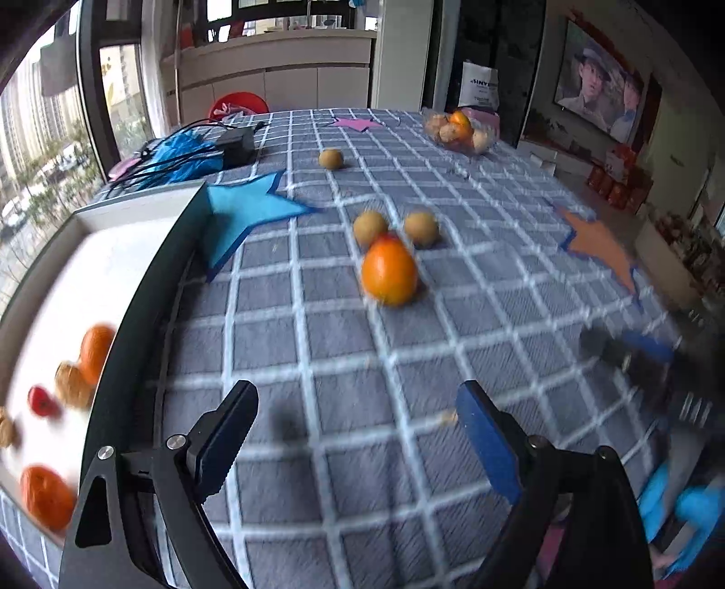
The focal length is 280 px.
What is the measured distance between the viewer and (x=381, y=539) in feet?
0.289

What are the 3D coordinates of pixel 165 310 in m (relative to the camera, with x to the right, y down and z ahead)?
(-0.127, 0.000, 0.155)

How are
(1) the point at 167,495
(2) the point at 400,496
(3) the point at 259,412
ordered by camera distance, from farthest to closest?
(3) the point at 259,412
(2) the point at 400,496
(1) the point at 167,495

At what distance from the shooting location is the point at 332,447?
11.5 centimetres

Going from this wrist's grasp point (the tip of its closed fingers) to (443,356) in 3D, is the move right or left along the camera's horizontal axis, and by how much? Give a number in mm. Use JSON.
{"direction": "right", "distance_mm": 49}

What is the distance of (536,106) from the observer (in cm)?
152.7

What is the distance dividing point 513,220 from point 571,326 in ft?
0.439

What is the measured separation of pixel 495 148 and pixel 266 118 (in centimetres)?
45.5

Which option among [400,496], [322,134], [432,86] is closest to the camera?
[400,496]

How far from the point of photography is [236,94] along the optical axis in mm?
919

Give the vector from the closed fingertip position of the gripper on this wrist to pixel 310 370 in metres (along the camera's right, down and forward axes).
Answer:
(-0.023, -0.004, 0.008)

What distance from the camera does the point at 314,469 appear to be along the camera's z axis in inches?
4.25

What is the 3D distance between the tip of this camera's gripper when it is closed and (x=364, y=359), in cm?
1.6

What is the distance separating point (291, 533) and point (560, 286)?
25.3 cm

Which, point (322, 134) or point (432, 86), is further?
point (432, 86)

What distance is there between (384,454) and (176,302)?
0.158 metres

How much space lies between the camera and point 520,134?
5.517 ft

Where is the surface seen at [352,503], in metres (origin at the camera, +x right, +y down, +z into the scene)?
(-0.001, 0.083, 0.099)

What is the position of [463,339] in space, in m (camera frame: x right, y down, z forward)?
(0.063, 0.018, 0.155)

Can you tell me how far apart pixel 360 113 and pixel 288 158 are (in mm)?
309

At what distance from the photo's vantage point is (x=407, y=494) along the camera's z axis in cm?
10.2

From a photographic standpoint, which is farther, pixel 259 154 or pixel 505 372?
pixel 259 154

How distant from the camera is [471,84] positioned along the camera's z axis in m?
1.143

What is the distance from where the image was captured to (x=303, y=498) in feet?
0.325

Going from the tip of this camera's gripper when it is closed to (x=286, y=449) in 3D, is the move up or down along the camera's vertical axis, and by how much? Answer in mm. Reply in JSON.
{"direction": "down", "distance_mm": 29}

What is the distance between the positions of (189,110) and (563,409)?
174.0 centimetres
